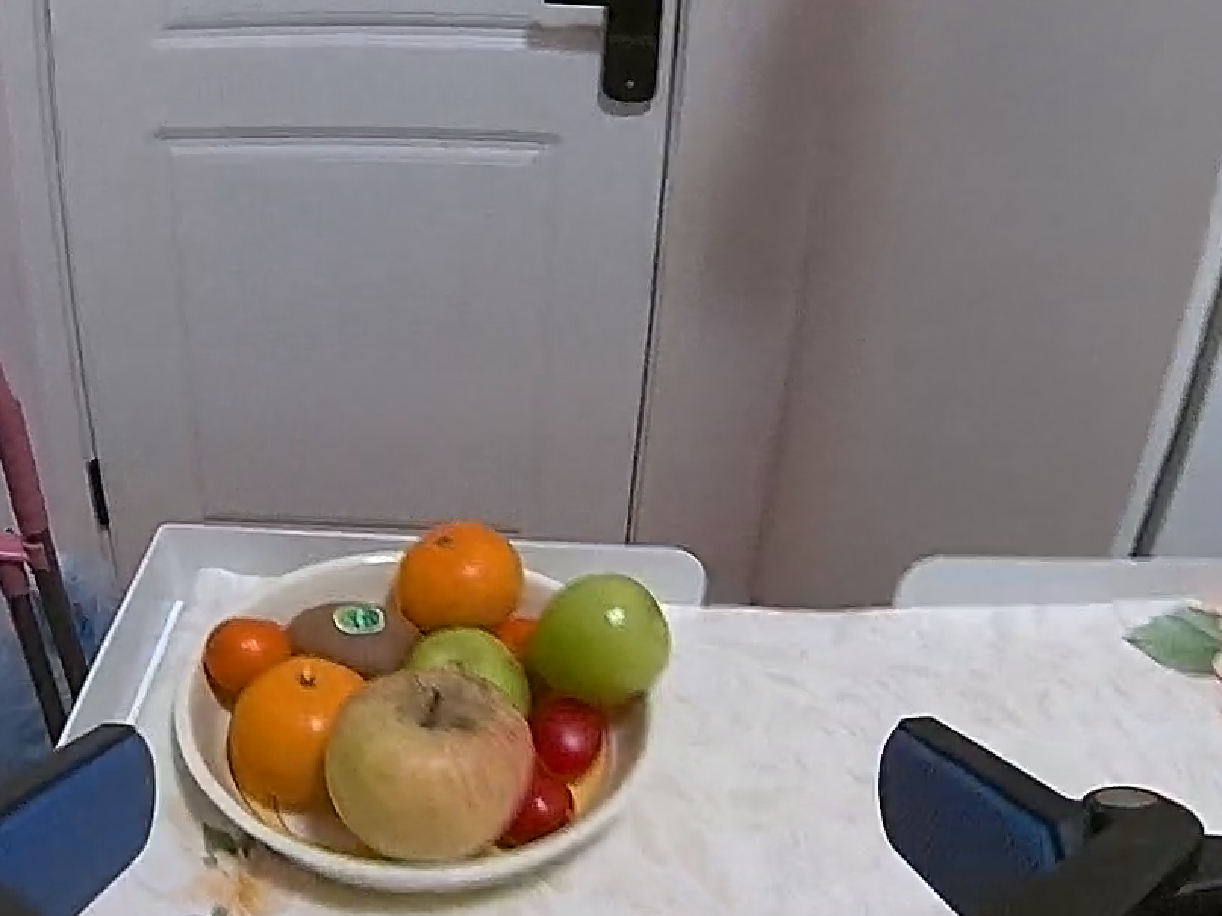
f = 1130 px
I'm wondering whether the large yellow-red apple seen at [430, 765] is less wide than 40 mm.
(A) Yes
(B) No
B
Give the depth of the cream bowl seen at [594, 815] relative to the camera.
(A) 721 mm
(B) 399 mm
B
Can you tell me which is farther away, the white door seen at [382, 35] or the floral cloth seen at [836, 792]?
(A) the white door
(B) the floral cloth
A
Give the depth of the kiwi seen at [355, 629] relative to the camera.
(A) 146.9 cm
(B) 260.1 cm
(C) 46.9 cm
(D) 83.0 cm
C
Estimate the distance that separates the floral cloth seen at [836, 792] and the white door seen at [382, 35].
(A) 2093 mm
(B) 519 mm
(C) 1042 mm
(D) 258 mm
C
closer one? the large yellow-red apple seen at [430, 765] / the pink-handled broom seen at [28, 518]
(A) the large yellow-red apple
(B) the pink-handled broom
A
